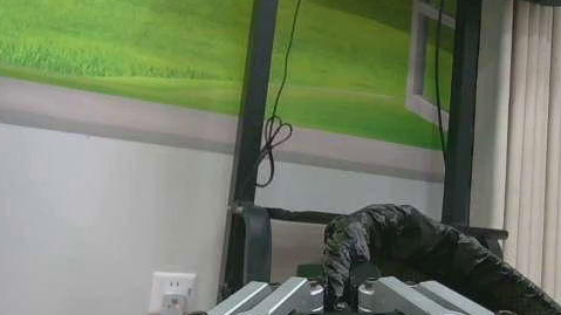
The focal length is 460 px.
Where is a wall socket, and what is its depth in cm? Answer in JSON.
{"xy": [165, 282], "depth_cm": 92.1}
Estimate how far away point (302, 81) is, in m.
1.067
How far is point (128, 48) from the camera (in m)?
0.924
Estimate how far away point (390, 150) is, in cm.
114.9
